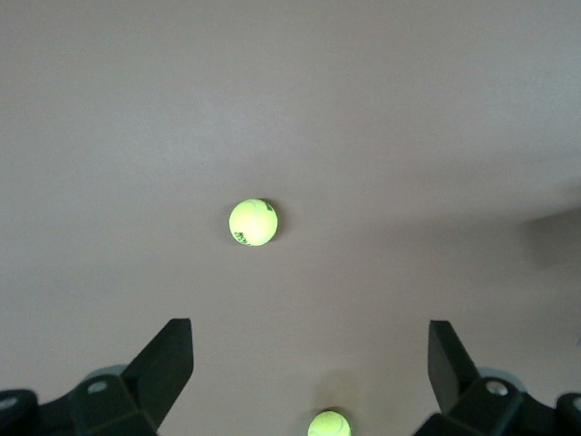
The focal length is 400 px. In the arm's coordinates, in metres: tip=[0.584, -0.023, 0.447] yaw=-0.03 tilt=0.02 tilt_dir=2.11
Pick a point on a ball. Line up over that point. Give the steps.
Ball: pixel (252, 222)
Where the gripper would land: (333, 212)
Offset right in the picture ≈ -0.115 m
Offset up in the picture ≈ -0.007 m
Picture right, in the arm's axes = (cos(yaw), sin(yaw)) = (cos(-0.03), sin(-0.03)) = (1.000, -0.030)
Picture up, in the arm's axes = (-sin(yaw), cos(yaw)) = (0.030, 1.000)
Move = offset right × picture right + offset up × picture up = -0.115 × (1.000, -0.030) + (-0.007) × (0.030, 1.000) = (-0.115, -0.004) m
New position = tip + move = (0.584, -0.023) + (-0.115, -0.004) = (0.469, -0.027) m
Length of the move = √((-0.115)² + (-0.004)²) = 0.115 m
Lined up to begin with (within 0.02 m)? 0.115 ≥ 0.02, so no
